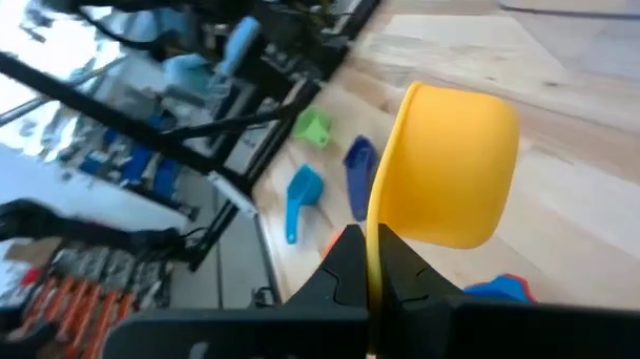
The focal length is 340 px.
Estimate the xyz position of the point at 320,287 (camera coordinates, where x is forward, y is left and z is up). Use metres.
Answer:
(0.066, 0.000, -0.021)

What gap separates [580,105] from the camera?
0.943ft

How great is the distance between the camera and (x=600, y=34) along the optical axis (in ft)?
0.991

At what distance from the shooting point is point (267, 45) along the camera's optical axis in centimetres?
112.2

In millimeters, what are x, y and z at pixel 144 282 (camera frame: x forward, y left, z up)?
(4230, 2181, -1289)

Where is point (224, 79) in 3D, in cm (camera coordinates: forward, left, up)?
(121.2, 33.8, 35.5)

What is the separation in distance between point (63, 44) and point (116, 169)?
1.566 meters

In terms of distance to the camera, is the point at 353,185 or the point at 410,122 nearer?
the point at 410,122

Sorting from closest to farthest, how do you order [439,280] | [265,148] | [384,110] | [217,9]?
1. [439,280]
2. [217,9]
3. [384,110]
4. [265,148]

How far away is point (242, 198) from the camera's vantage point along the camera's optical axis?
79.2 cm

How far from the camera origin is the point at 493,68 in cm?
38.9

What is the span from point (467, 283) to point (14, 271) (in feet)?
15.258

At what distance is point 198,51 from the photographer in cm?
34.6

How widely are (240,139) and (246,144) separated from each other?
106 mm

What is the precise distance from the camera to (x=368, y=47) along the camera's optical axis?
2.278ft

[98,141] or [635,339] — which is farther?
[98,141]

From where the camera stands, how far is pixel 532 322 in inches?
1.34

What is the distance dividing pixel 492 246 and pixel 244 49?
40.23 inches

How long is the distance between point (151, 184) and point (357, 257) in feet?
17.552

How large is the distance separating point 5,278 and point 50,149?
5.149 ft

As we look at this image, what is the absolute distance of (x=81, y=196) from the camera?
14.066ft

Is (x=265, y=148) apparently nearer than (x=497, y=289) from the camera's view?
No

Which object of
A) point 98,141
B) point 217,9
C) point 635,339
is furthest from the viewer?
point 98,141
